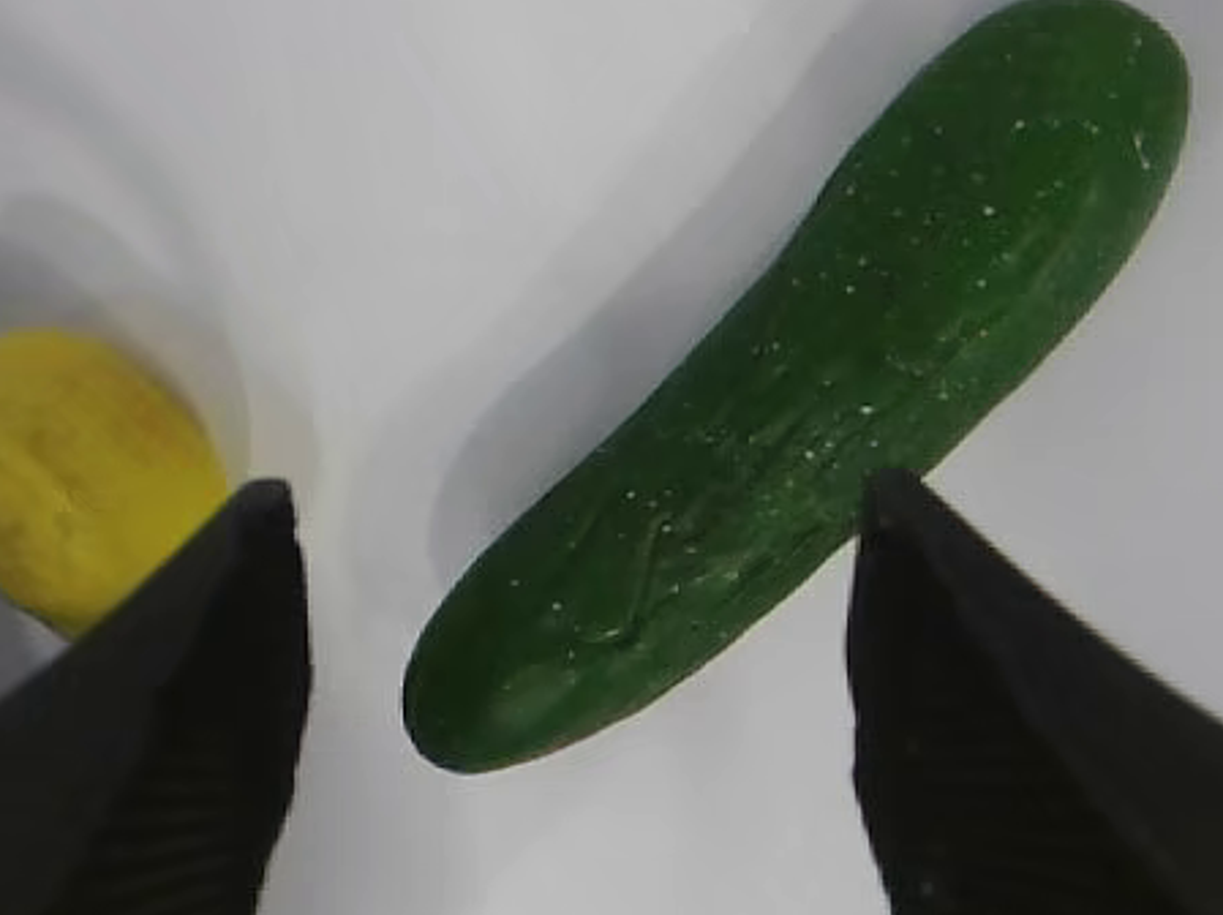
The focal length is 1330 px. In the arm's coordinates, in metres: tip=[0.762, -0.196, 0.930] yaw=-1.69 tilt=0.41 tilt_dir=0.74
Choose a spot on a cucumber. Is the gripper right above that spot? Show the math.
Cucumber: at (848, 368)
Spot straight below the gripper: (758, 344)
Error right in the image ≈ 0.015 m
Error up in the image ≈ -0.002 m
Image right, in the arm's axes = (cos(yaw), sin(yaw)) = (cos(-1.69), sin(-1.69)) = (-0.119, -0.993)
Image up, in the arm's axes = (-sin(yaw), cos(yaw)) = (0.993, -0.119)
Move = error right × image right + error up × image up = 0.015 × (-0.119, -0.993) + (-0.002) × (0.993, -0.119) = (-0.004, -0.015) m
Target = tip + move = (0.762, -0.196) + (-0.004, -0.015) = (0.758, -0.211) m
Length of the move = √((-0.004)² + (-0.015)²) = 0.016 m
Lined up (within 0.02 m)? 0.016 < 0.02, so yes
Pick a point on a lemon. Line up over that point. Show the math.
Lemon: at (61, 475)
Spot straight below the gripper: (758, 344)
Error right in the image ≈ -0.136 m
Error up in the image ≈ -0.033 m
Image right, in the arm's axes = (cos(yaw), sin(yaw)) = (cos(-1.69), sin(-1.69)) = (-0.119, -0.993)
Image up, in the arm's axes = (-sin(yaw), cos(yaw)) = (0.993, -0.119)
Move = error right × image right + error up × image up = -0.136 × (-0.119, -0.993) + (-0.033) × (0.993, -0.119) = (-0.017, 0.139) m
Target = tip + move = (0.762, -0.196) + (-0.017, 0.139) = (0.745, -0.057) m
Length of the move = √((-0.017)² + 0.139²) = 0.140 m
Already lined up (within 0.02 m)? 0.140 ≥ 0.02, so no
